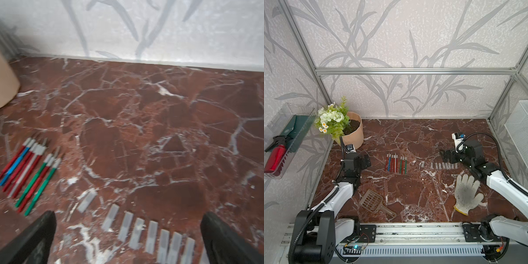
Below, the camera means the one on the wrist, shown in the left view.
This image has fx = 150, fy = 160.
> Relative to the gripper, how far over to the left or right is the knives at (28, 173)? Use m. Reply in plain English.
The left/right gap between the gripper fingers and the knives at (28, 173) measures 0.219 metres to the left.
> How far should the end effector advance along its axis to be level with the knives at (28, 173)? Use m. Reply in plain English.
The fingertips would draw even with the knives at (28, 173) after a forward move of 0.192 metres.
